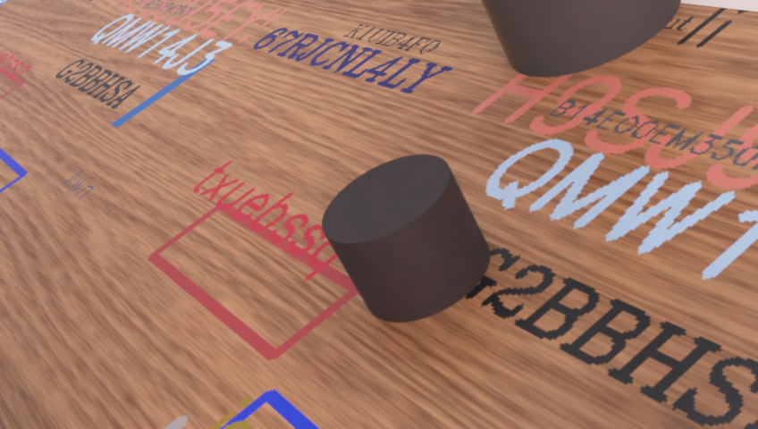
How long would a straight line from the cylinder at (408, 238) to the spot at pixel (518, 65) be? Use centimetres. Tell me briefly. My estimate is 11.6 centimetres.
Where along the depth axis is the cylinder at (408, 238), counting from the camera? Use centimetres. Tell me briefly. 27.2 centimetres from the camera.
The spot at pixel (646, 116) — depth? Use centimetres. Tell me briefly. It's about 31.5 centimetres away.
